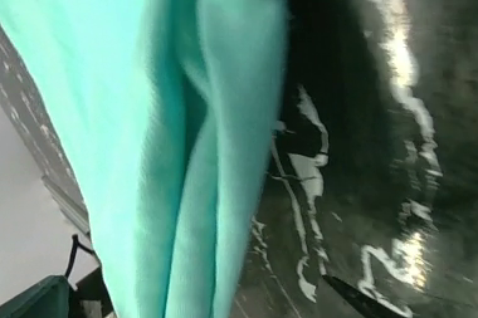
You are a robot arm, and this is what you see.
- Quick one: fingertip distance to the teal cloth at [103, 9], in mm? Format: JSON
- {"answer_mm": 103}
